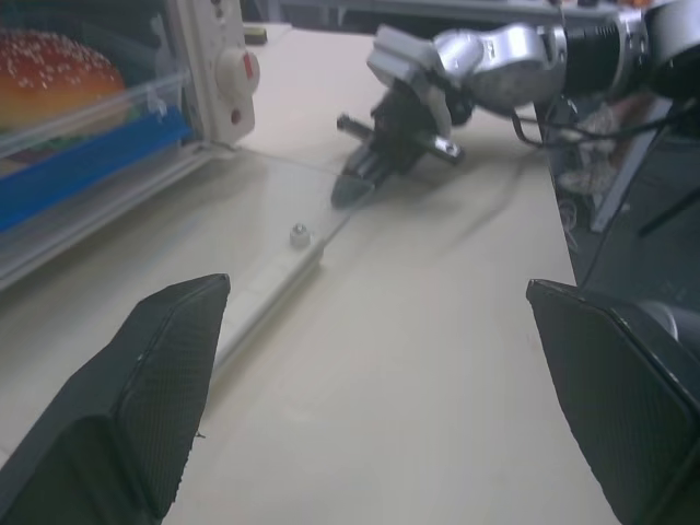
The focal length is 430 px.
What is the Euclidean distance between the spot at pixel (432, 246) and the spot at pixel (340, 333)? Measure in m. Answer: About 0.101 meters.
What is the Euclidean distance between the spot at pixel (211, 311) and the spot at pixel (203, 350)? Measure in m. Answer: About 0.009 meters.
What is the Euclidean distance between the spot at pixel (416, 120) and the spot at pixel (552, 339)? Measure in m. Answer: About 0.286 meters.
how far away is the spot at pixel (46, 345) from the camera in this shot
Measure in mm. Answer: About 235 millimeters.
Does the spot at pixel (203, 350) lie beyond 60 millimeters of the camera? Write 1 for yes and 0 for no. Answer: 1
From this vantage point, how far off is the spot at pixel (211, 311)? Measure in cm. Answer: About 8.9 centimeters.
